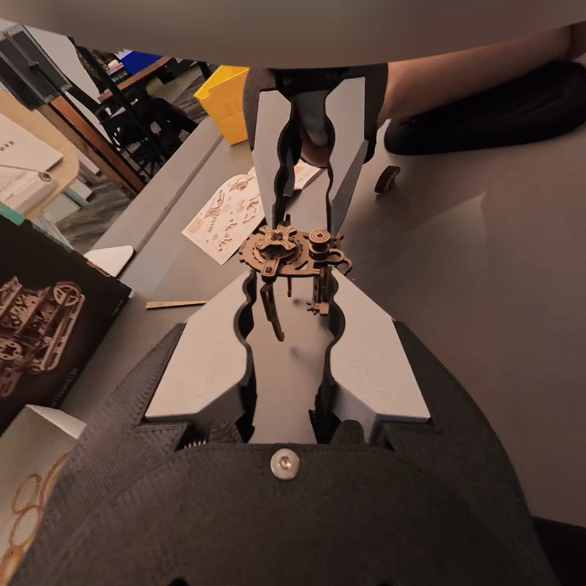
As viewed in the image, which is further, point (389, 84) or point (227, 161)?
point (227, 161)

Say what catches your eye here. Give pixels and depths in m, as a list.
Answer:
- brown wooden gear assembly (291, 253): 0.154 m
- instruction sheet (222, 228): 0.348 m
- grey table (475, 285): 0.182 m
- small wooden wheel (385, 179): 0.261 m

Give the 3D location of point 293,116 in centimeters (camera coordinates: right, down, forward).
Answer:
(0.1, -12.1, 16.8)

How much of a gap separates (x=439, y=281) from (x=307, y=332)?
11.3cm

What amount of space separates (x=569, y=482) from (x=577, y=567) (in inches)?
1.34

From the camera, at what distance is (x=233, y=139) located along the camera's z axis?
20.54 inches

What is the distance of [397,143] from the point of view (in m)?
0.299

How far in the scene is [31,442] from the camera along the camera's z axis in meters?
0.244

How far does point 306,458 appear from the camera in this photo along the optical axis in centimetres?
5.1

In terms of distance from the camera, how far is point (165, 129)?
6.945 ft

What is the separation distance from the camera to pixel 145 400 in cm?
6.6

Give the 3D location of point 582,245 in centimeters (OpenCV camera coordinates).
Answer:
(20.0, -3.3, 17.0)

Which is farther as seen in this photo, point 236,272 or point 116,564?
point 236,272

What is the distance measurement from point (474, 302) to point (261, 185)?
0.566 ft

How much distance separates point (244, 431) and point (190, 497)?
0.153 meters

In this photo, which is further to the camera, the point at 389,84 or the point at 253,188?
the point at 253,188

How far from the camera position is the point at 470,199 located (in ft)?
0.743

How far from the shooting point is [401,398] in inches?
2.62
